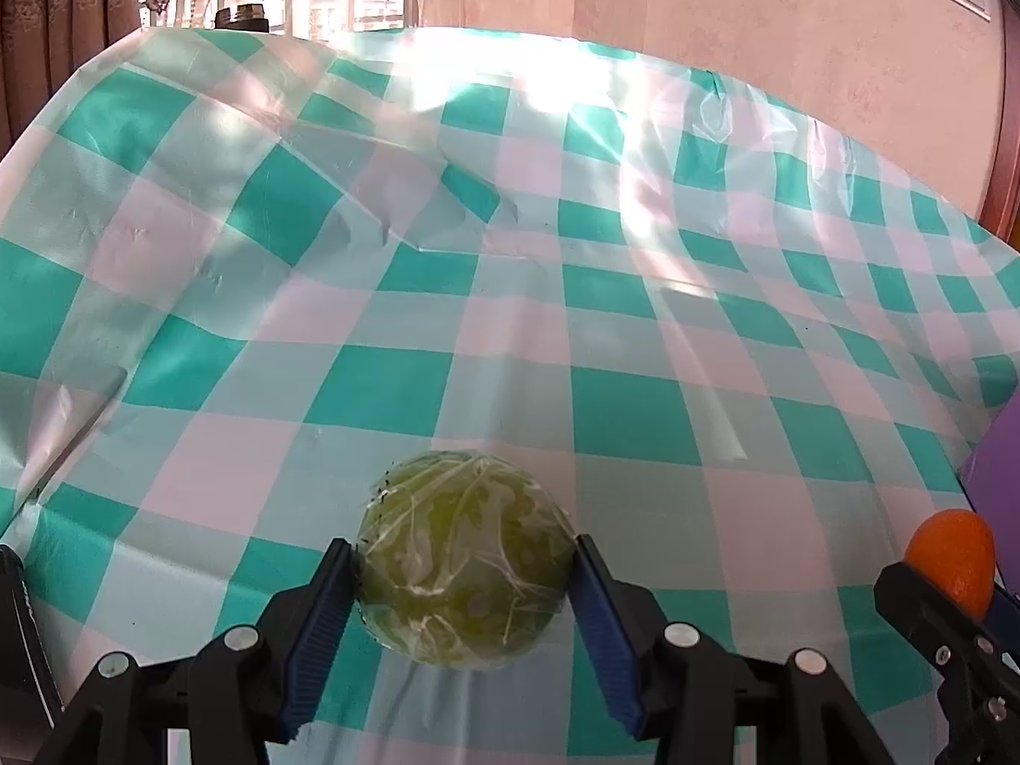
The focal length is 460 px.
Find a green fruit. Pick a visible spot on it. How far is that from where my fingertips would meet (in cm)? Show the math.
Where the fingertips would meet: pixel (462, 554), depth ≈ 13.1 cm
Green fruit: pixel (463, 548), depth ≈ 9.5 cm
Ahead = object depth − fingertip depth = 9.5 − 13.1 = -3.6 cm
Right of the fingertips ≈ 0.0 cm
Down from the fingertips ≈ -1.1 cm
Total distance = √(ahead² + right² + down²) = √((-3.6)² + 0.0² + (-1.1)²) = 3.8 cm
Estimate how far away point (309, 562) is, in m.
0.144
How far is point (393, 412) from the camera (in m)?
0.193
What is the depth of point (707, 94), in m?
0.309
